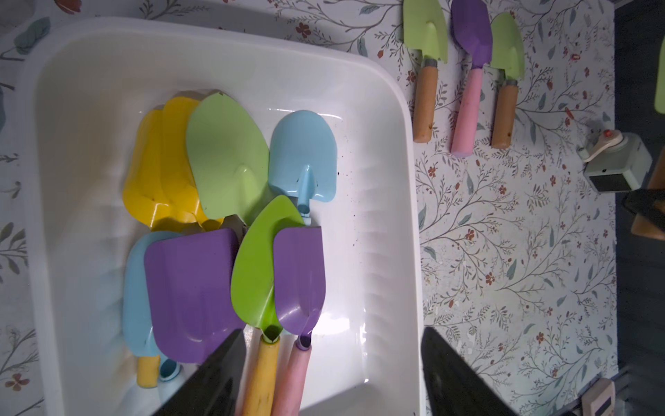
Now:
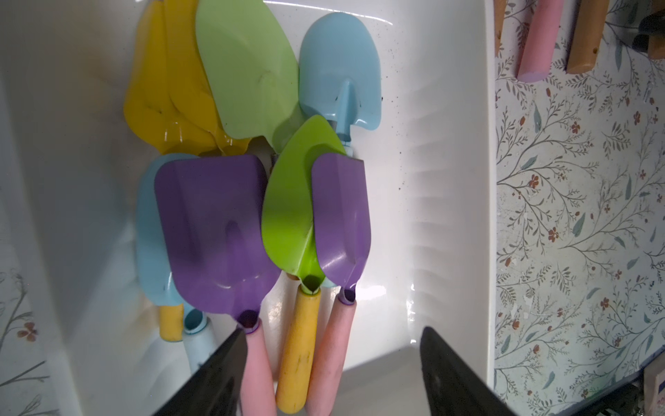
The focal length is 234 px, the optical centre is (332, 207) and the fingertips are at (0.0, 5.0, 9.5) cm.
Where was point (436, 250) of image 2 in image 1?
[382, 298]
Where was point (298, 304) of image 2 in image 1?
[260, 351]
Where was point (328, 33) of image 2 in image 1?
[294, 127]
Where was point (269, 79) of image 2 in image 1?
[243, 170]
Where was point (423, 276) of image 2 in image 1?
[374, 320]
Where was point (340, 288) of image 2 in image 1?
[297, 335]
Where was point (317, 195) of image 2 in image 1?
[277, 261]
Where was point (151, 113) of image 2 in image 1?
[145, 200]
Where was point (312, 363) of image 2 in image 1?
[272, 402]
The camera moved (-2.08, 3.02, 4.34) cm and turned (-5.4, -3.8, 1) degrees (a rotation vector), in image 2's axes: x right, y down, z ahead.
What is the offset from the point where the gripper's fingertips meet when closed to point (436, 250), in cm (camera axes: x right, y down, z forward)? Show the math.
Match in image 1: (382, 298)
Lens distortion: small
Corrected for the turn = (382, 298) rotated by (5.4, 3.8, -1) degrees = (398, 274)
Disparity in x = 398 - 436 = -38 px
Pixels from centre = 398 - 332 = 66 px
Depth = (focal length · move right - pixels from centre · move ahead) / disparity = (234 · (-2.08) - 66 · 4.34) / (-38) = (-486.72 - 286.44) / (-38) = -773.16 / (-38) = 20.3 cm
Right of the camera ≈ 9.1 cm
Down from the camera ≈ 3.5 cm
From the fingertips = (right, down, depth) - fingertips = (9.1, 3.5, 20.3) - (0.0, 5.0, 9.5) = (9.1, -1.5, 10.8) cm
Is that point where the fingertips would close? no
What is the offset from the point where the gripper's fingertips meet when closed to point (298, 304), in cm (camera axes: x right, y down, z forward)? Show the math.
Match in image 1: (260, 351)
Lens distortion: small, but non-square pixels can throw off triangulation
Depth by eye ≈ 15.9 cm
Right of the camera ≈ -2.3 cm
Down from the camera ≈ 6.2 cm
From the fingertips = (right, down, depth) - fingertips = (-2.3, 6.2, 15.9) - (0.0, 5.0, 9.5) = (-2.3, 1.2, 6.4) cm
Is that point where the fingertips would close? no
